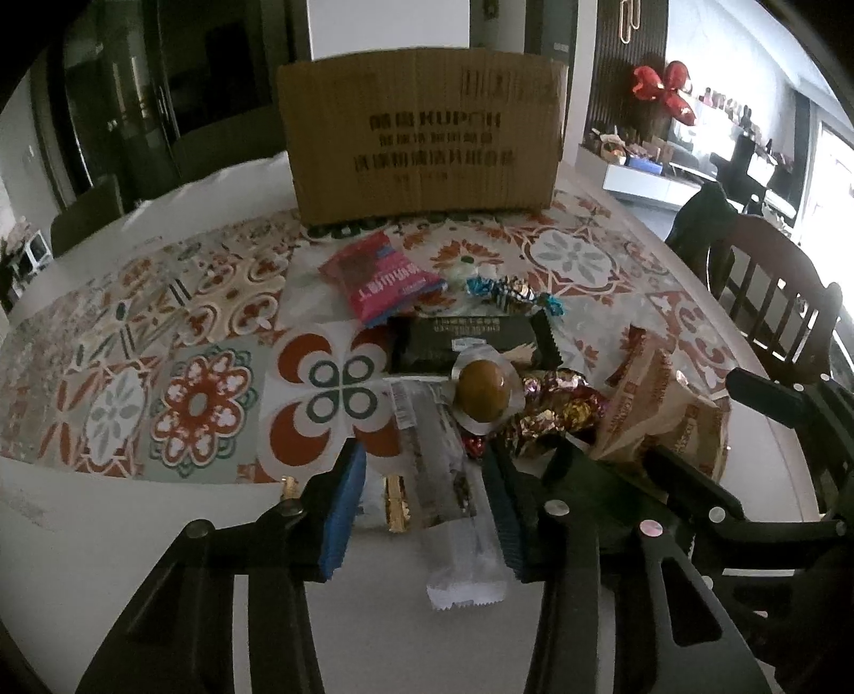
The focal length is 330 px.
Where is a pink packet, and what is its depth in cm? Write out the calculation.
Position in the image: (378, 278)
Edge pixels: (349, 303), (407, 256)
Span in the image = sqrt((407 - 349)^2 + (303 - 256)^2) = 75 px
True span: about 4.7 cm
Depth = focal length * true span / span in the image = 330 * 4.7 / 75 = 20.7 cm
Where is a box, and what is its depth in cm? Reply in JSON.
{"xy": [387, 133], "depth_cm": 20.4}
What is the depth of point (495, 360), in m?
0.16
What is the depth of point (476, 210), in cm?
28.4
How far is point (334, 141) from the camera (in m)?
0.20
